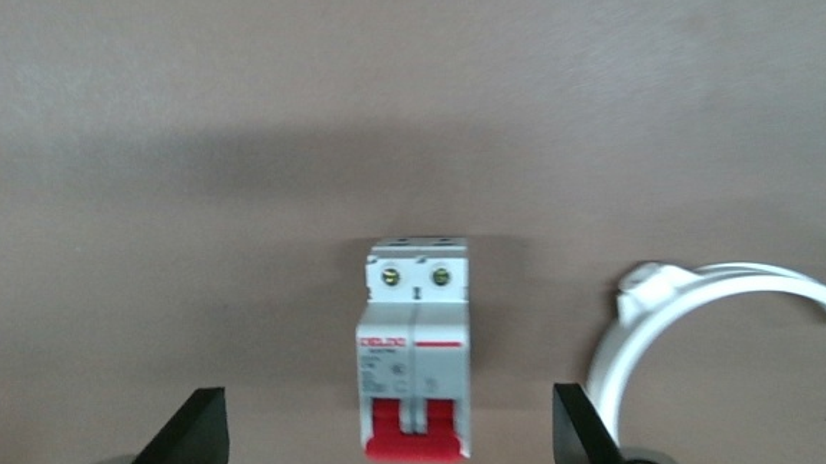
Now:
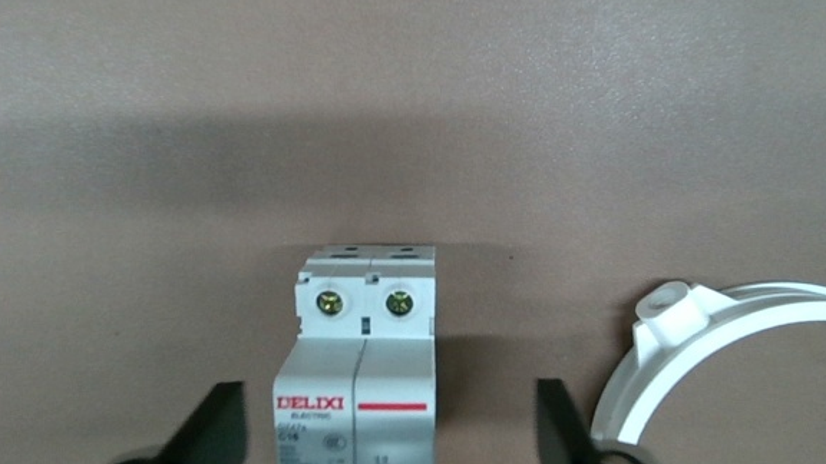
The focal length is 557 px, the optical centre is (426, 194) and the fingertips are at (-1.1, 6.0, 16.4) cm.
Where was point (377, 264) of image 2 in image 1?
[424, 249]
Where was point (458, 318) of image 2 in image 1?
[484, 292]
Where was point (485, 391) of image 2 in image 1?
[505, 349]
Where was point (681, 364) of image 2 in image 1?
[656, 325]
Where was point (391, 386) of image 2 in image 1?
[437, 330]
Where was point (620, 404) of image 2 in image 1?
[610, 357]
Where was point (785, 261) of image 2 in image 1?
[740, 246]
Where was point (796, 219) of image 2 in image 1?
[748, 213]
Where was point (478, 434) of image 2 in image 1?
[500, 383]
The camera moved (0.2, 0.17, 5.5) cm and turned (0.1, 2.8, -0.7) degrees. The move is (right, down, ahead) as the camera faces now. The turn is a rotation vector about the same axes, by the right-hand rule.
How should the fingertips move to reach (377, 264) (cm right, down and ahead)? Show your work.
Match in image 1: (424, 249)
Lens distortion: small
With the camera's turn undone = (424, 249) rotated by (-0.1, -2.8, 0.7) degrees = (396, 250)
Shift in x = 396 - 377 = 19 px
Pixels from centre = 396 - 426 = -30 px
Depth = (focal length * move right - pixels from centre * move ahead) / shift = (557 * 0.2 - (-30) * 5.5) / 19 = (111.4 - (-165)) / 19 = 276.4 / 19 = 14.5 cm
Right of the camera = (x - centre x) * depth / focal length = (377 - 426) * 14.5 / 557 = -1.3 cm
Down from the camera = (y - centre y) * depth / focal length = (264 - 194) * 14.5 / 557 = 1.8 cm
From the fingertips = (right, down, depth) - fingertips = (-1.3, 1.8, 14.5) - (-1.1, 6.0, 16.4) = (-0.2, -4.2, -1.9) cm
If I closed now, would that point be between the fingertips? no
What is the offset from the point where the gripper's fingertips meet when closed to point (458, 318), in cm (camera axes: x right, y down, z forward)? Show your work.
Match in image 1: (484, 292)
Lens distortion: small
With the camera's turn undone = (484, 292) rotated by (-0.1, -2.8, 0.7) degrees = (455, 293)
Shift in y = 293 - 318 = -25 px
Pixels from centre = 293 - 194 = 99 px
Depth = (focal length * move down - pixels from centre * move ahead) / shift = (557 * 0.17 - 99 * 5.5) / (-25) = (94.69 - 544.5) / (-25) = -449.81 / (-25) = 18.0 cm
Right of the camera = (x - centre x) * depth / focal length = (458 - 426) * 18.0 / 557 = 1.0 cm
Down from the camera = (y - centre y) * depth / focal length = (318 - 194) * 18.0 / 557 = 4.0 cm
From the fingertips = (right, down, depth) - fingertips = (1.0, 4.0, 18.0) - (-1.1, 6.0, 16.4) = (2.1, -2.0, 1.6) cm
If I closed now, would that point be between the fingertips? no
